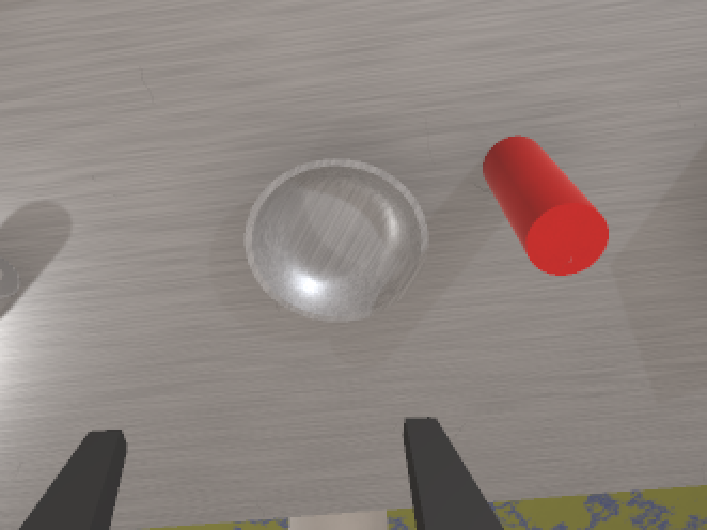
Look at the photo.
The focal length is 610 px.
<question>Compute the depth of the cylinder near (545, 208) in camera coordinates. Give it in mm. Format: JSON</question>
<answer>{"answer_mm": 197}</answer>
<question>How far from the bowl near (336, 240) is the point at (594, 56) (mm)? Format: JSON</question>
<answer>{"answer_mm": 130}</answer>
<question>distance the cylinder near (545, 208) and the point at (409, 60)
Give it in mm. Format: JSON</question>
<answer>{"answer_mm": 85}</answer>
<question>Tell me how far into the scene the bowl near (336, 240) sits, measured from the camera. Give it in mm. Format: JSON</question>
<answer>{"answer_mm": 273}</answer>
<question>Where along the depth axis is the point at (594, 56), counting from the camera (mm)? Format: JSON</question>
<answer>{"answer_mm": 238}</answer>
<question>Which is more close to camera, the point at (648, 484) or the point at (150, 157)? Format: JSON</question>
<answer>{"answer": "point at (150, 157)"}</answer>
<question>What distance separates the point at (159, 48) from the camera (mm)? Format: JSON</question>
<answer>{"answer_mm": 234}</answer>
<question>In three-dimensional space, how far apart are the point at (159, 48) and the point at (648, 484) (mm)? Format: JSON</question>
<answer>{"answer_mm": 341}</answer>
